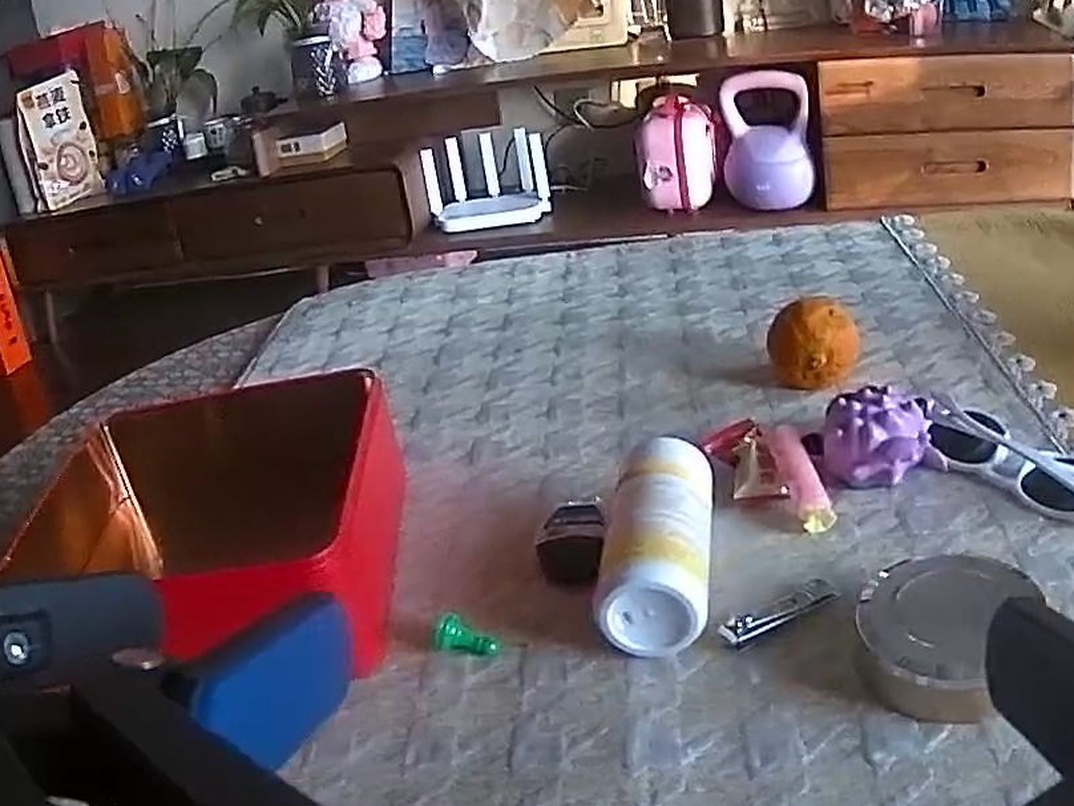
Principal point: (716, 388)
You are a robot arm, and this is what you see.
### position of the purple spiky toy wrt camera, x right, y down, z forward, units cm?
(9.4, 2.9, 46.0)

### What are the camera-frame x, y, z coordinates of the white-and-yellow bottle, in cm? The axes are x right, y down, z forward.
(-0.8, 6.8, 39.0)

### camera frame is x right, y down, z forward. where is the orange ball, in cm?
(7.8, -1.8, 55.8)

